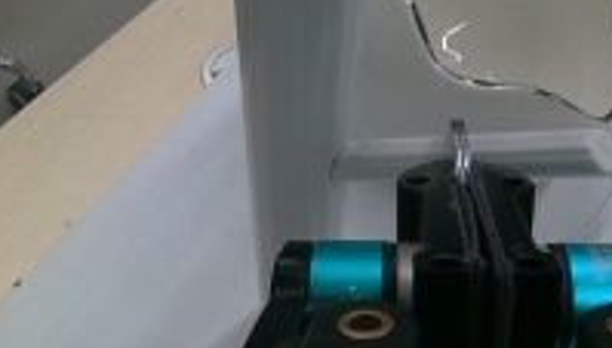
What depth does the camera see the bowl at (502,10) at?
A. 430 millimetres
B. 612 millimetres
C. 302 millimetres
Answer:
C. 302 millimetres
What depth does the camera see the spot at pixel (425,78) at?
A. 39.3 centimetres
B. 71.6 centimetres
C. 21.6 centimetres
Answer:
C. 21.6 centimetres
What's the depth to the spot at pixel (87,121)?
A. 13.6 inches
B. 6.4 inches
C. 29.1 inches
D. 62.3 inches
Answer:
A. 13.6 inches
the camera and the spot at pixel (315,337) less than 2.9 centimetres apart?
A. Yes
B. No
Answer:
B. No
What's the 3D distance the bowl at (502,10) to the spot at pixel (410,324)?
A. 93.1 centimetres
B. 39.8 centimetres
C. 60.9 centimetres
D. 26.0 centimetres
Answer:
D. 26.0 centimetres
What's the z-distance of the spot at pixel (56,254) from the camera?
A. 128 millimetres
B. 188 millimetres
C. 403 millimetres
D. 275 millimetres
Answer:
D. 275 millimetres
